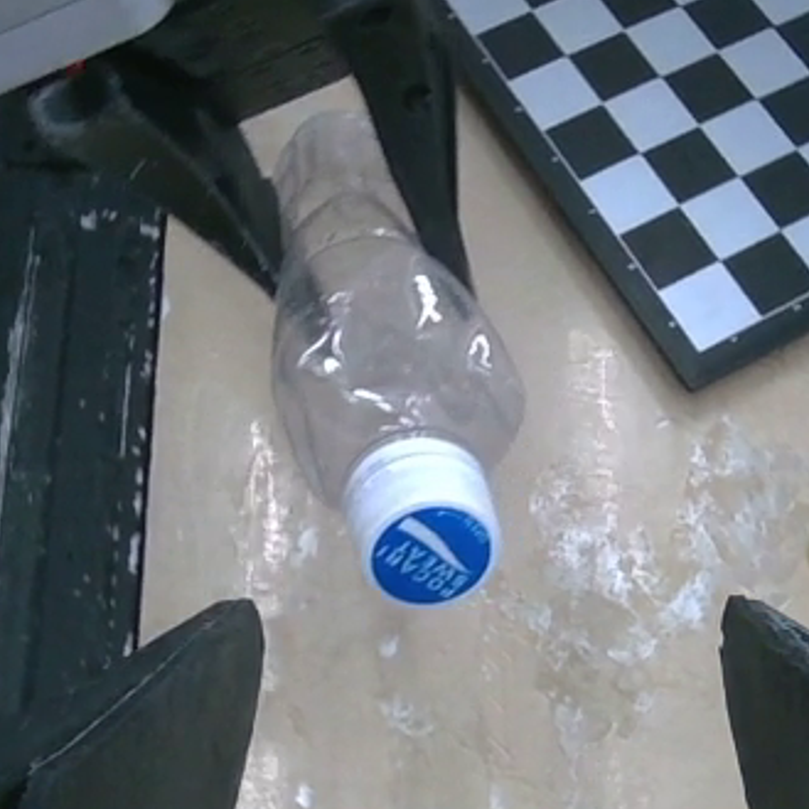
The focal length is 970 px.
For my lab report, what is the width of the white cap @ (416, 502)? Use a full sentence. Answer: The physical width of the white cap @ (416, 502) comes out to 2.8 cm.
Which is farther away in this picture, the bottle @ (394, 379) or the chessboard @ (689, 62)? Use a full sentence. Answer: Of the bottle @ (394, 379) and the chessboard @ (689, 62), the more distant from the viewpoint is the chessboard.
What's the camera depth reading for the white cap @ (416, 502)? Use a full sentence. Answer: The camera sees the white cap @ (416, 502) at a depth of 18.7 cm.
